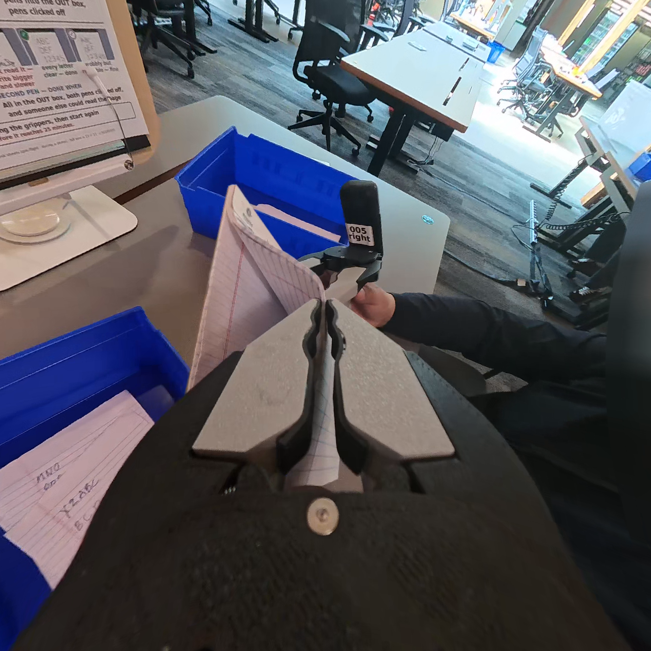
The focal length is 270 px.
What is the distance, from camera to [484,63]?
8.910ft

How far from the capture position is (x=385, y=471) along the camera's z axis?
0.199ft

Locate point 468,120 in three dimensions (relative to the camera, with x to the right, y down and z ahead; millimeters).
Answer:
(777, -1114, 1484)

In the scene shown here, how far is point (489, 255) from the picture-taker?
224.0cm

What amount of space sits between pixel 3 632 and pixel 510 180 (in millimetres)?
4375

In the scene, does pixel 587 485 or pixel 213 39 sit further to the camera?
pixel 213 39

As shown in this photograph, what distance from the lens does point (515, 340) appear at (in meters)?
0.468

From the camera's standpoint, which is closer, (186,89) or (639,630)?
(639,630)

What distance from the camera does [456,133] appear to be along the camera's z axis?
3613 millimetres

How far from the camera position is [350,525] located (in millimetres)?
49

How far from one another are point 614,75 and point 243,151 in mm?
6662

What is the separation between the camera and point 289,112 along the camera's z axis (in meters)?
2.565

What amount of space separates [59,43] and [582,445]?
2.411ft

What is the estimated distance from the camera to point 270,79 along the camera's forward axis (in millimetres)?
2839

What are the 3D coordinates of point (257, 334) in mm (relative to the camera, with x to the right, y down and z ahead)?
(-40, 5, 160)

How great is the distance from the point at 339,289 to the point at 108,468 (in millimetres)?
303

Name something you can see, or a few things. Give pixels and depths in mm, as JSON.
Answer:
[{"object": "white lined notepad", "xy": [246, 299], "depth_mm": 149}, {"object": "grey table", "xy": [123, 274], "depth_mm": 407}, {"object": "white stand", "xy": [88, 220], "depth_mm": 434}, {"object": "blue bin", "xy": [88, 352], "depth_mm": 273}]

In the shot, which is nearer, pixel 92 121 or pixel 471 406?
pixel 471 406
